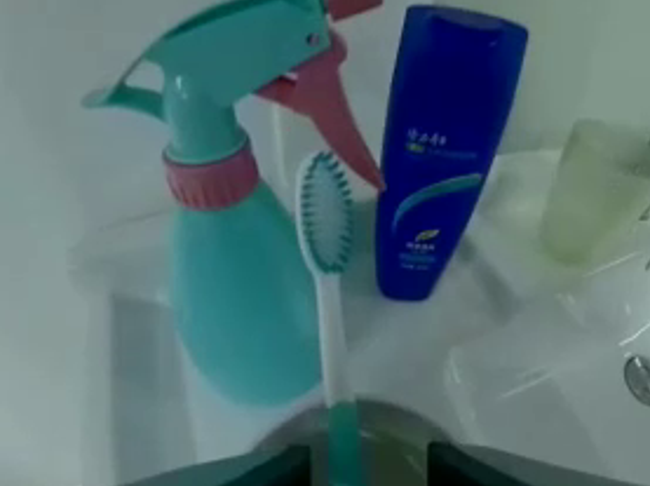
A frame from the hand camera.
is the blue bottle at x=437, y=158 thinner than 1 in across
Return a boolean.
false
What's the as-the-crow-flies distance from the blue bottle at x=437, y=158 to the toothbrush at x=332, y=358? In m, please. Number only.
0.105
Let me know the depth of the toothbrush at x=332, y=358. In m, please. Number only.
0.105
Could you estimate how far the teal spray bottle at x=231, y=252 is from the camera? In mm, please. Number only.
124
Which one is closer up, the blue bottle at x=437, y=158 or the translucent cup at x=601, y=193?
blue bottle
